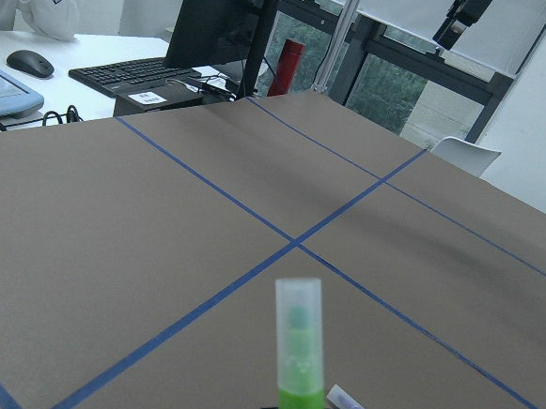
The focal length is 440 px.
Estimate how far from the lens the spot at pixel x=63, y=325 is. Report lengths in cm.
Approximately 38.7 cm
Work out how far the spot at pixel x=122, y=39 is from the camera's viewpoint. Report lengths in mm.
Approximately 1481 mm
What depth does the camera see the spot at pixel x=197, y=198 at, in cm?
Approximately 63.8 cm
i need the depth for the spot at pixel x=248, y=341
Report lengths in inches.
Approximately 17.6 in
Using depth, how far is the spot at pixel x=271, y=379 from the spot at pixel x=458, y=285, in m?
Approximately 0.405 m
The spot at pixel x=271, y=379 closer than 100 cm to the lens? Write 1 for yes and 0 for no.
1
